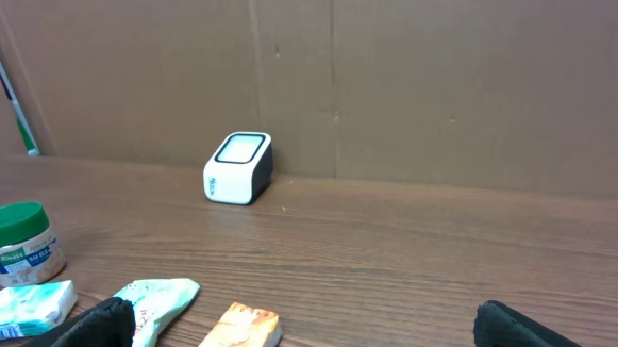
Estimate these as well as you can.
Along the approach direction, how far is the jar at (x=15, y=240) past the fingertips (inches)? 9.5 inches
Along the approach direction, how far is the teal packet at (x=24, y=310) past the fingertips (inches)? 7.0 inches
Sideways adjustment for the teal packet at (x=24, y=310) (inches)? 10.9 inches left
what sideways move puts the gripper in line with the jar at (x=15, y=240) (inches)? 12.8 inches left
